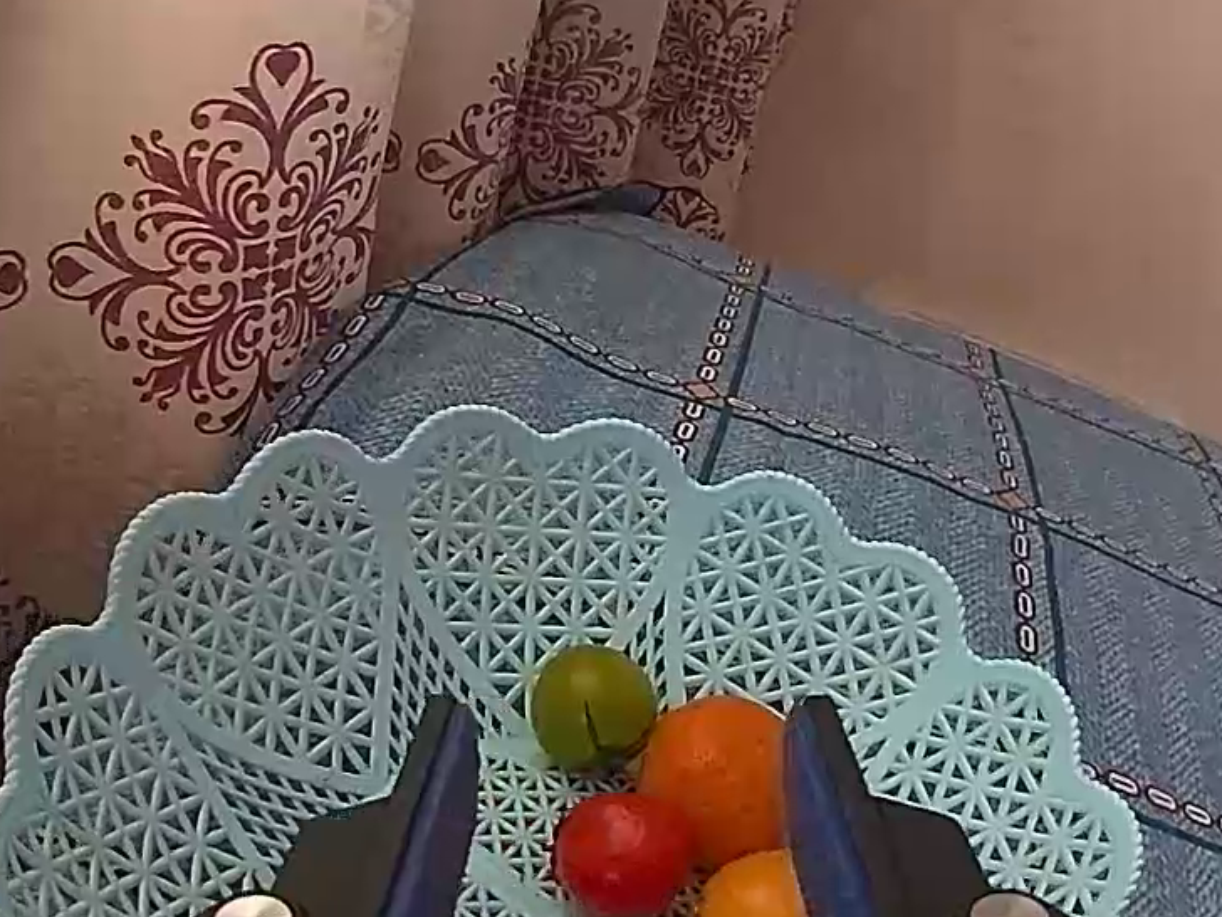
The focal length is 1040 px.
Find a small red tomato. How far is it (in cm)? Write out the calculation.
Position in the image: (623, 854)
Endpoints: (553, 857), (695, 857)
Apparent size = 695 - 553 = 142 px
Real size: about 2.9 cm
Distance = focal length * real size / apparent size = 1040 * 2.9 / 142 = 21.2 cm
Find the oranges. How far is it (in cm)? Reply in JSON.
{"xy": [719, 776], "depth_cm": 20.9}
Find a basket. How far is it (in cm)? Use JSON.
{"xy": [232, 644], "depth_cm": 20.5}
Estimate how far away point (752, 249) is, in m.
1.147
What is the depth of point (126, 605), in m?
0.180
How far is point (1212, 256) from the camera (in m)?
0.986
